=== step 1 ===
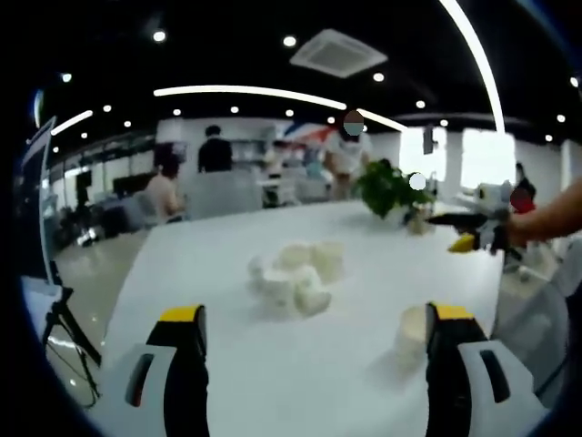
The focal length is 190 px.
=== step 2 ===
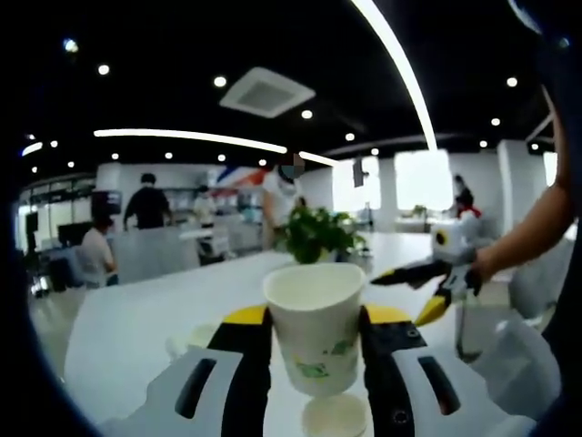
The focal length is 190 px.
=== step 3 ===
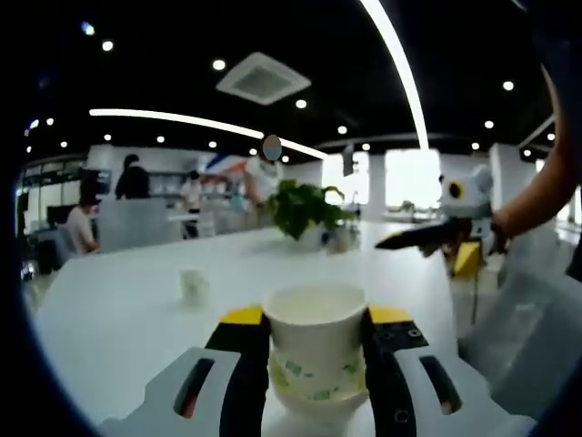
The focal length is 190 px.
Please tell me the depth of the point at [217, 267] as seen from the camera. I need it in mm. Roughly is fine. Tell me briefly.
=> Somewhere near 574 mm.
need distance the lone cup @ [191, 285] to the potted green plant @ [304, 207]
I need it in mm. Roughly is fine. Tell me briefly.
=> About 508 mm apart.
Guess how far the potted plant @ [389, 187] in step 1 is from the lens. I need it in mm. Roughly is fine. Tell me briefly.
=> Approximately 753 mm.
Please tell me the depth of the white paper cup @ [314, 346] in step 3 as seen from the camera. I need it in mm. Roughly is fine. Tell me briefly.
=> About 85 mm.
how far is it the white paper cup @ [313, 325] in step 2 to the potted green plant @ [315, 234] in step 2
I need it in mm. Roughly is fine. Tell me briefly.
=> roughly 665 mm
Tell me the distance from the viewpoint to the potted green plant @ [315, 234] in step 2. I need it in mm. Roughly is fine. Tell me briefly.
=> I'd say 745 mm.
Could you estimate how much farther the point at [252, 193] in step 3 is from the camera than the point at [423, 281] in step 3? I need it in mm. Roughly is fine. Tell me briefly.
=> Just about 1134 mm.
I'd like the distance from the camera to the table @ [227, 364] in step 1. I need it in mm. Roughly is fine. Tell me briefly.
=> Its depth is about 216 mm.
